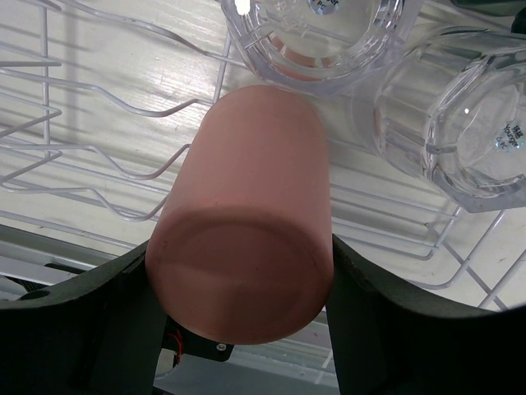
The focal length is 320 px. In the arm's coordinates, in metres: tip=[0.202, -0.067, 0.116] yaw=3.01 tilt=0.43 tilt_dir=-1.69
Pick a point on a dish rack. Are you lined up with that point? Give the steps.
Dish rack: at (55, 170)
Going straight down, the gripper lands at: (249, 237)
Offset right in the image: about -0.167 m
Offset up in the image: about -0.013 m (measured in the arm's xy plane; from this camera angle, the point appears above the landing spot)
Image right, in the arm's axes = (cos(yaw), sin(yaw)) = (cos(3.01), sin(3.01)) = (-0.991, 0.131)
Image up, in the arm's axes = (-sin(yaw), cos(yaw)) = (-0.131, -0.991)
Move = offset right * image right + offset up * image up = -0.167 * (-0.991, 0.131) + (-0.013) * (-0.131, -0.991) = (0.167, -0.009) m
New position = tip + move = (0.202, -0.067) + (0.167, -0.009) = (0.369, -0.076) m
Distance to move = sqrt(0.167^2 + (-0.009)^2) = 0.167 m
Lined up (within 0.02 m)? 0.167 >= 0.02, so no
